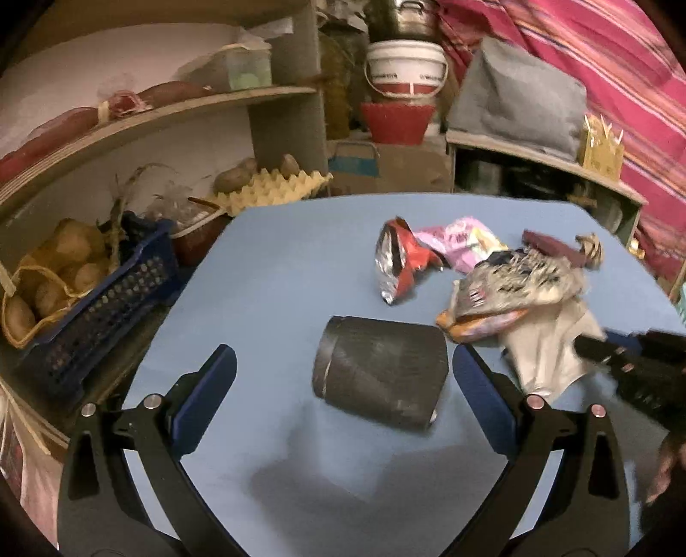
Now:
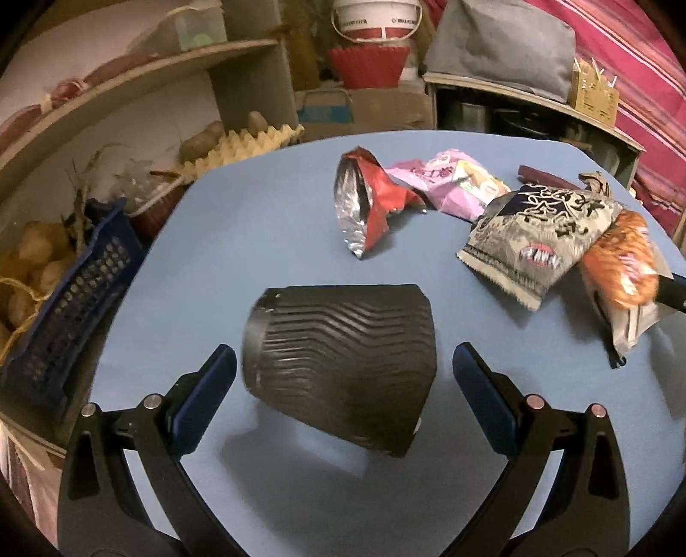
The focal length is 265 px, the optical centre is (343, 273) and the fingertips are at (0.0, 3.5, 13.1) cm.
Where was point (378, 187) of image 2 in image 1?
[408, 248]
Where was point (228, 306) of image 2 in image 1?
[277, 332]
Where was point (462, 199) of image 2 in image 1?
[472, 260]
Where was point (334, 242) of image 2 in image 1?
[369, 289]
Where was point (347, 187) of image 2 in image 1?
[385, 247]
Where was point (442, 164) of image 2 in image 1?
[459, 231]
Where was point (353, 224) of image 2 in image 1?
[386, 276]
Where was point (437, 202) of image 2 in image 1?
[452, 262]
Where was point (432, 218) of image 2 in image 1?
[447, 275]
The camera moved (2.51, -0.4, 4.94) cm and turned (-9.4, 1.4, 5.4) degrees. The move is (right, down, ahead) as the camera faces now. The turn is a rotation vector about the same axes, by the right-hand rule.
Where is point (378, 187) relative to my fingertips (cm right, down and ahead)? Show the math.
Same point in image 1: (408, 248)
Lens distortion: small
With the camera's turn undone = (408, 248) rotated by (9.4, -1.4, -5.4) degrees = (398, 197)
Disparity in x = 398 − 378 = 20 px
Pixels from centre = 398 − 343 = 55 px
Depth = (focal length × move right − pixels from centre × move ahead) / disparity = (265 × 2.51 − 55 × 4.94) / 20 = (665.15 − 271.7) / 20 = 393.45 / 20 = 19.7 cm
Right of the camera ≈ 2.8 cm
Down from the camera ≈ -6.7 cm
From the fingertips = (right, down, depth) − fingertips = (2.8, -6.7, 19.7) − (0.0, 3.5, 13.1) = (2.8, -10.2, 6.6) cm
Between the fingers? no
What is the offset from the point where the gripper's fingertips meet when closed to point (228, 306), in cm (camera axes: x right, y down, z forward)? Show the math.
Same point in image 1: (277, 332)
Lens distortion: too large to triangulate
Depth by eye ≈ 17.8 cm
Right of the camera ≈ -8.3 cm
Down from the camera ≈ 2.4 cm
From the fingertips = (right, down, depth) − fingertips = (-8.3, 2.4, 17.8) − (0.0, 3.5, 13.1) = (-8.3, -1.1, 4.7) cm
Between the fingers? no
